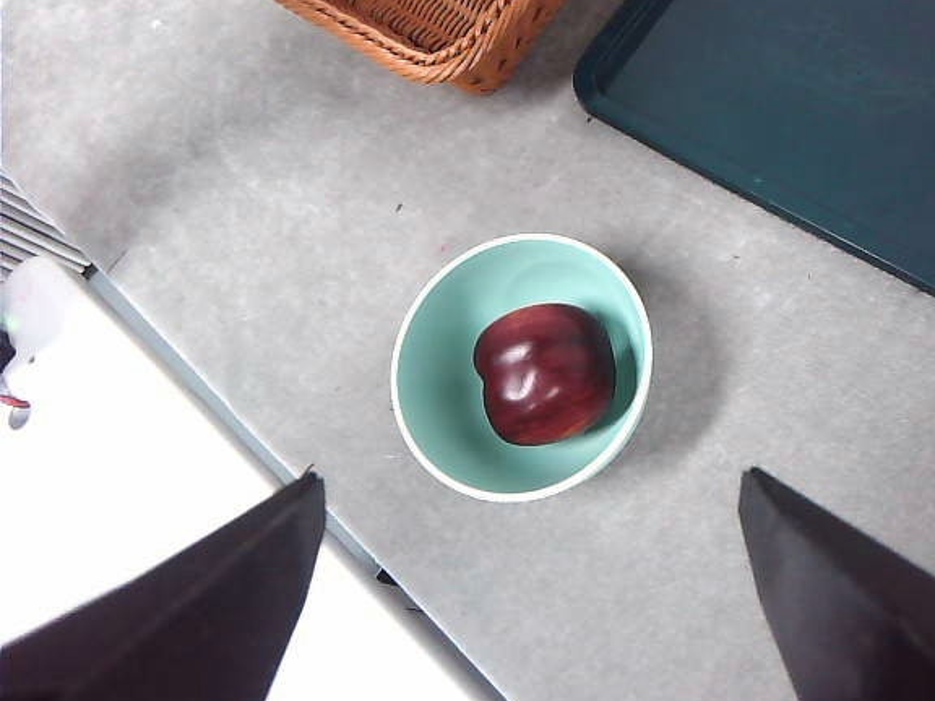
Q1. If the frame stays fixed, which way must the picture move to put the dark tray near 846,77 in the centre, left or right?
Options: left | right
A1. left

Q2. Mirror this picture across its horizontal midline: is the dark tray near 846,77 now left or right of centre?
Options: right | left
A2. right

